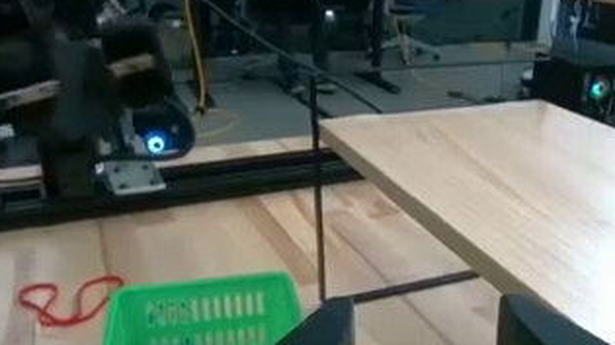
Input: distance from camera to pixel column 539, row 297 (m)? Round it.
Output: The camera is 0.23 m from pixel column 539, row 297.
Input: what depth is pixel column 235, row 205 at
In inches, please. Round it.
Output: It's roughly 27 in from the lens.
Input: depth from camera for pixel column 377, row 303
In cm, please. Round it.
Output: About 49 cm from the camera.
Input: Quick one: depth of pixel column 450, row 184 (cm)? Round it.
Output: Approximately 34 cm.
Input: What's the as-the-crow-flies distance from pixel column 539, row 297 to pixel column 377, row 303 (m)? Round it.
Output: It's about 0.27 m.
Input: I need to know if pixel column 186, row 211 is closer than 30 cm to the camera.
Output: No.
